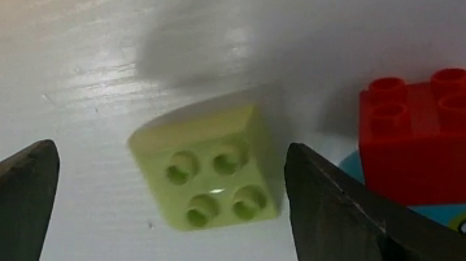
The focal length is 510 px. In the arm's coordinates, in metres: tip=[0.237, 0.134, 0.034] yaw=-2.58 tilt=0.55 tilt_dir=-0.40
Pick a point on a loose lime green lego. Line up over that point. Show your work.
Loose lime green lego: pixel (207, 165)
Where the gripper would land: (179, 142)
Gap right in the image ≈ 0.008 m
Gap up in the image ≈ -0.005 m
Image right, in the arm's axes = (cos(yaw), sin(yaw)) = (cos(-2.58), sin(-2.58)) = (-0.846, -0.533)
Image up, in the arm's axes = (-sin(yaw), cos(yaw)) = (0.533, -0.846)
Move = gap right * image right + gap up * image up = 0.008 * (-0.846, -0.533) + (-0.005) * (0.533, -0.846) = (-0.009, 0.000) m
Goal = tip + move = (0.237, 0.134) + (-0.009, 0.000) = (0.228, 0.134) m
Distance to move = sqrt((-0.009)^2 + 0.000^2) = 0.009 m
Lined up already (within 0.02 m)? 0.009 < 0.02, so yes
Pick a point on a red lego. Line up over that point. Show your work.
Red lego: pixel (434, 124)
Where the gripper would land: (179, 142)
Gap right in the image ≈ 0.067 m
Gap up in the image ≈ 0.023 m
Image right, in the arm's axes = (cos(yaw), sin(yaw)) = (cos(-2.58), sin(-2.58)) = (-0.846, -0.533)
Image up, in the arm's axes = (-sin(yaw), cos(yaw)) = (0.533, -0.846)
Move = gap right * image right + gap up * image up = 0.067 * (-0.846, -0.533) + 0.023 * (0.533, -0.846) = (-0.044, -0.055) m
Goal = tip + move = (0.237, 0.134) + (-0.044, -0.055) = (0.193, 0.079) m
Distance to move = sqrt((-0.044)^2 + (-0.055)^2) = 0.070 m
Lined up already (within 0.02 m)? 0.070 >= 0.02, so no
